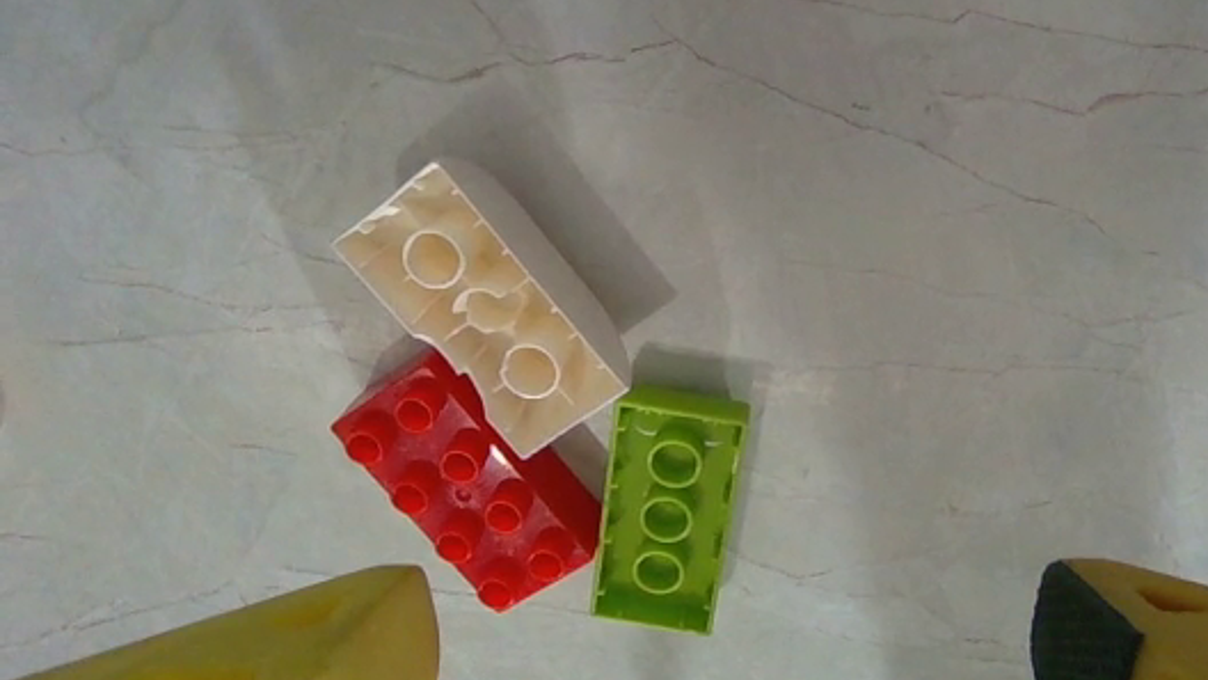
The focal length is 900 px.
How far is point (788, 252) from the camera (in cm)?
20.9
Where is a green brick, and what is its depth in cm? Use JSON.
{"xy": [669, 509], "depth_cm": 22.5}
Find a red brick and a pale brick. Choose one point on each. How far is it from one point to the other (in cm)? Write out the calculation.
Red brick: at (470, 488), depth ≈ 21.4 cm
Pale brick: at (481, 305), depth ≈ 19.6 cm
Offset in the image plane ≈ 4.5 cm
Depth offset = 21.4 − 19.6 = 1.8 cm
Distance = √(offset in the image plane² + depth offset²) = √(4.5² + 1.8²) = 4.8 cm
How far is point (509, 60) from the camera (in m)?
0.20
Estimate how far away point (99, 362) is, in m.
0.23
